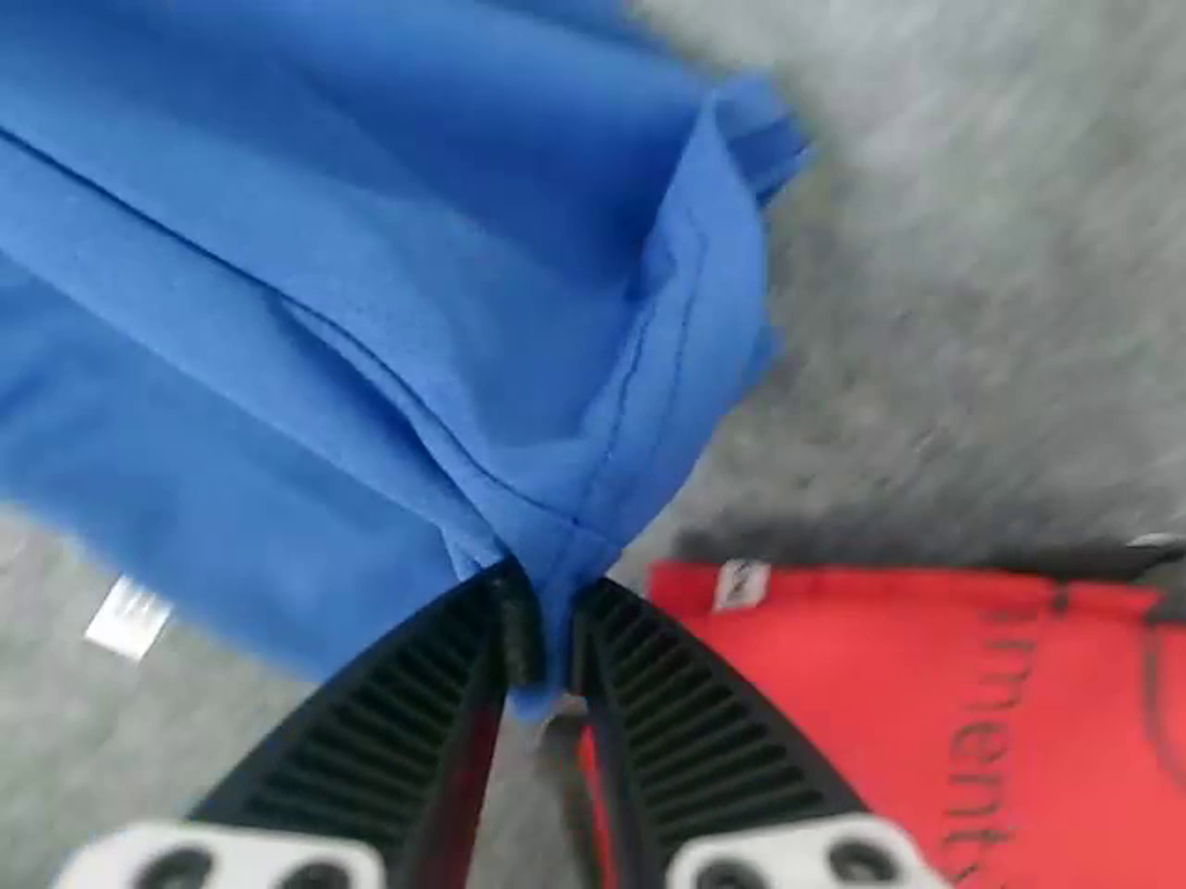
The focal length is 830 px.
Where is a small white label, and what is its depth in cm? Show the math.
Position in the image: (128, 617)
Edge pixels: (100, 604), (157, 639)
Apparent size = sqrt((157 - 100)**2 + (639 - 604)**2) = 67 px
Physical size ~ 1.6 cm
Depth = focal length * physical size / apparent size = 830 * 1.6 / 67 = 19.8 cm
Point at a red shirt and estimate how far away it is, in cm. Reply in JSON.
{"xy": [927, 688], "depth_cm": 18.1}
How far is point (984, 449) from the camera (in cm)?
21.7
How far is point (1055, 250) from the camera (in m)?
0.204
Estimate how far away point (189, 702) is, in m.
0.220
